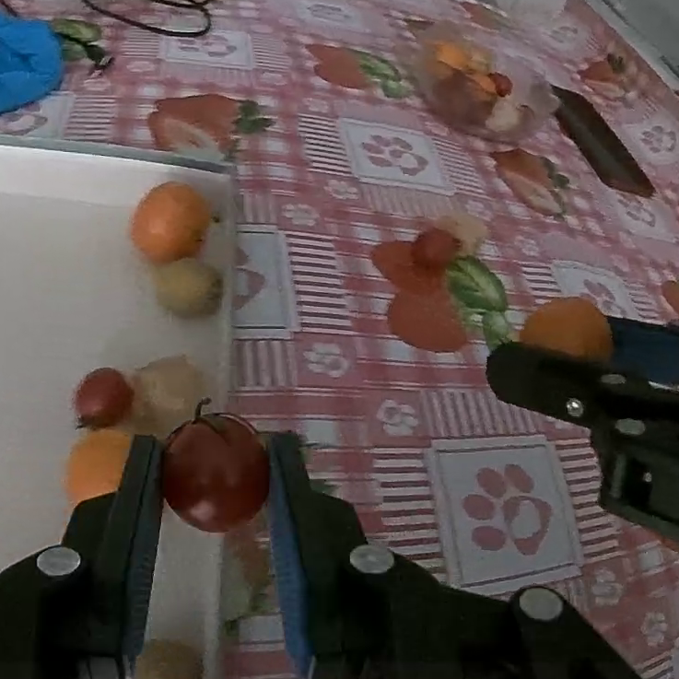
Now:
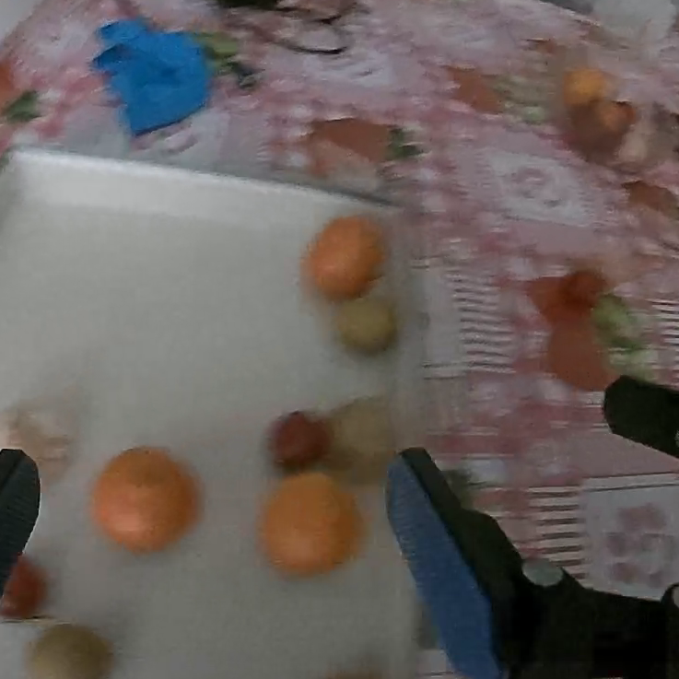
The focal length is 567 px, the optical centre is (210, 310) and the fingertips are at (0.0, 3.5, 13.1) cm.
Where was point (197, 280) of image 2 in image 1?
[26, 251]
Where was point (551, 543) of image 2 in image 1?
[396, 506]
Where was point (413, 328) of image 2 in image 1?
[239, 290]
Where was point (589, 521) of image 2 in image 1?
[441, 483]
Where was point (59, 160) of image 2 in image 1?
out of view
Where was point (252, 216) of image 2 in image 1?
[84, 188]
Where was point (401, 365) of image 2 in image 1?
[223, 326]
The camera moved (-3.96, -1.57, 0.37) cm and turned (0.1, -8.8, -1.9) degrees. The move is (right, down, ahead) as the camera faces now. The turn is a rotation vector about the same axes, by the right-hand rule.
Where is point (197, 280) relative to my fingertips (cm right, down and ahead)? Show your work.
Match in image 1: (26, 251)
Lens distortion: too large to triangulate
Depth by eye ~ 26.7 cm
Right of the camera = (x - centre x) * depth / focal length = (197 - 210) * 26.7 / 567 = -0.6 cm
Down from the camera = (y - centre y) * depth / focal length = (280 - 310) * 26.7 / 567 = -1.4 cm
Offset = (right, down, depth) - fingertips = (-0.6, -1.4, 26.7) - (0.0, 3.5, 13.1) = (-0.6, -4.9, 13.6) cm
Is that point where the fingertips would close? no
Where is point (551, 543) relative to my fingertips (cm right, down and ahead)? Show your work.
Match in image 1: (396, 506)
Lens distortion: too large to triangulate
Depth by eye ~ 19.2 cm
Right of the camera ~ 14.3 cm
Down from the camera ~ 9.8 cm
Offset = (right, down, depth) - fingertips = (14.3, 9.8, 19.2) - (0.0, 3.5, 13.1) = (14.3, 6.3, 6.1) cm
Is that point where the fingertips would close? no
